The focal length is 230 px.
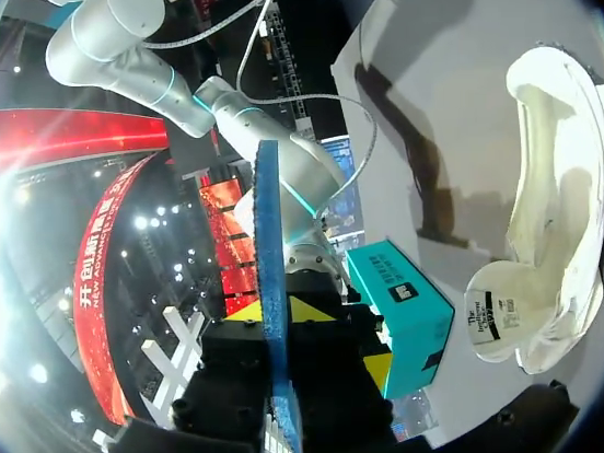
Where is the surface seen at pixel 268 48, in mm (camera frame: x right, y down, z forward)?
(-317, -1791, 1818)

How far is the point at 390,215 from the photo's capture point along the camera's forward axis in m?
0.64

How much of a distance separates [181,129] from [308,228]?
221.5 centimetres

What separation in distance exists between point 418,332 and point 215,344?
41.0 centimetres

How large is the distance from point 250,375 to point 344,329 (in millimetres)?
40

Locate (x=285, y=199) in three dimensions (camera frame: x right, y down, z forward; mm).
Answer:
(-24, -38, 327)

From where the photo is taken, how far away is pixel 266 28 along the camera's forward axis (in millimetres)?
1722

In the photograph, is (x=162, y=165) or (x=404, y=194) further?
(x=162, y=165)

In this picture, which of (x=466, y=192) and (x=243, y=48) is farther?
(x=243, y=48)

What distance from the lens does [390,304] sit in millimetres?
431

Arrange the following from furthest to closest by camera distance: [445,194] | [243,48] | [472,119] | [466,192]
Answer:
[243,48], [445,194], [466,192], [472,119]

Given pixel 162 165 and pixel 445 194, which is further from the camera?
pixel 162 165

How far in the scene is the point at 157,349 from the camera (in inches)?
135.32

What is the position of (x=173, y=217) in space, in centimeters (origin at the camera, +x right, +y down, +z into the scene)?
(-327.1, -20.5, 526.6)

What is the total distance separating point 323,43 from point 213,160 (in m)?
1.66

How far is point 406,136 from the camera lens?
42.0cm

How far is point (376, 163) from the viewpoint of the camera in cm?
63.5

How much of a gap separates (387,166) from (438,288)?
0.33 meters

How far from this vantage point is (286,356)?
0.08 meters

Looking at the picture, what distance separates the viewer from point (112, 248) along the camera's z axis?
3306mm

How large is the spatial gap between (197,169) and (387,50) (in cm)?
215.9

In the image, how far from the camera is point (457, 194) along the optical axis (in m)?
0.31

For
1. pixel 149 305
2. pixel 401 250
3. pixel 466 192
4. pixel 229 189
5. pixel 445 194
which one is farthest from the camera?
pixel 229 189
